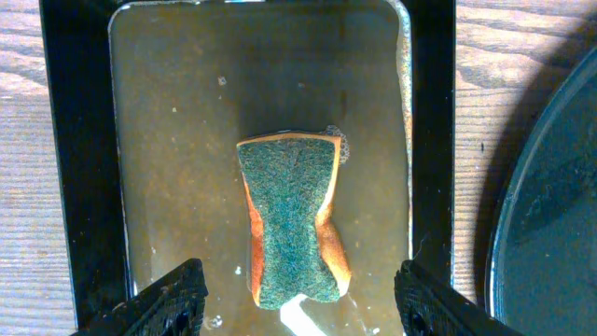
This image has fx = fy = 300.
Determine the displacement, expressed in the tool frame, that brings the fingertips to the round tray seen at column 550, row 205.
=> right by 15.3 centimeters; down by 2.8 centimeters; forward by 8.4 centimeters
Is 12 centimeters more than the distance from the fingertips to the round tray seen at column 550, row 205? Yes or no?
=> no
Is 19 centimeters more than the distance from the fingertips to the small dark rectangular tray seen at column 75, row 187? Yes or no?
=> yes
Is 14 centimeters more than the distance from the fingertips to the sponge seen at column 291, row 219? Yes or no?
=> yes
